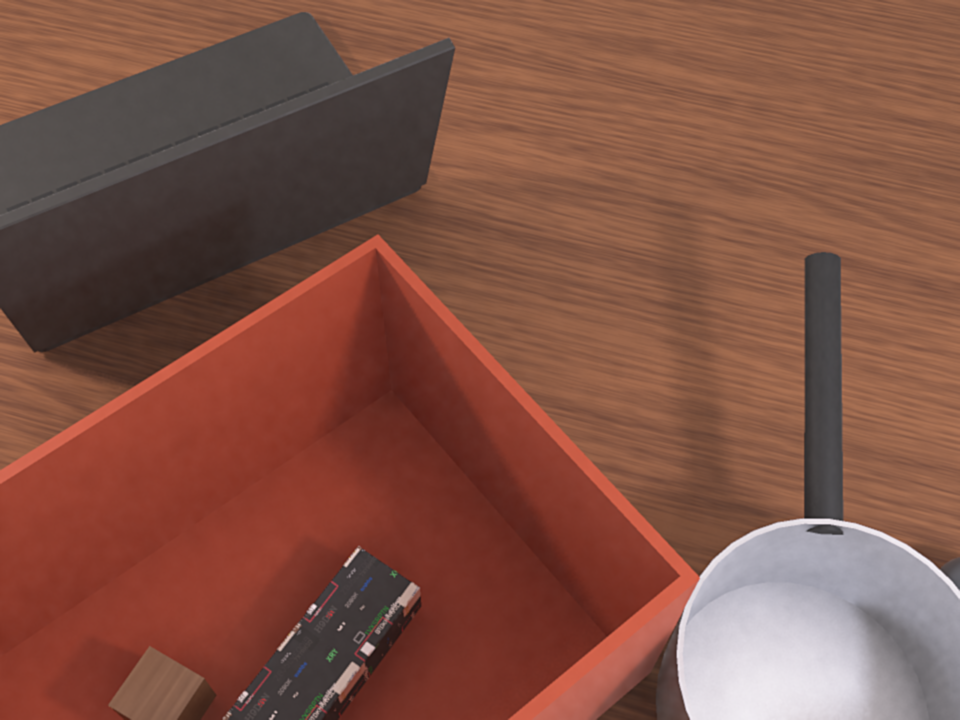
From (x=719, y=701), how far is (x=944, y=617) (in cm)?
13.8

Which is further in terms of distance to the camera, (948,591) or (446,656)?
(446,656)

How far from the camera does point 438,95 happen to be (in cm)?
74.6

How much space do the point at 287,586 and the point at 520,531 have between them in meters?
0.150

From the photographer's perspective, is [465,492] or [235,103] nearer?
[465,492]

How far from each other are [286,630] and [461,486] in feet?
0.472

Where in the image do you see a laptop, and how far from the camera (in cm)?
[206, 180], 69.2 cm

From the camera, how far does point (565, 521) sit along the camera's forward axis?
64.7 centimetres

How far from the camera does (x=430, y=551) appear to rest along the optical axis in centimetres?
73.3

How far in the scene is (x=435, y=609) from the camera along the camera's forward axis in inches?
28.11

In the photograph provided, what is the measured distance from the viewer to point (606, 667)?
0.557 meters

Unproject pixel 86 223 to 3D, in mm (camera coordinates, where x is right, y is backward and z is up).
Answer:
(-228, -666, 79)

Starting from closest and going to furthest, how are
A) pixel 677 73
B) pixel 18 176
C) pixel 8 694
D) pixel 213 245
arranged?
1. pixel 8 694
2. pixel 213 245
3. pixel 18 176
4. pixel 677 73

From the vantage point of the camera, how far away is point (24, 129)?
0.893 meters

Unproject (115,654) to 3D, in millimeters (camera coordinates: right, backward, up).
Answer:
(-221, -697, -179)

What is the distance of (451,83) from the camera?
93.8cm

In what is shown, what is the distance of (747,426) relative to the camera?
2.573ft

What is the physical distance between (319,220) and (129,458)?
267 mm
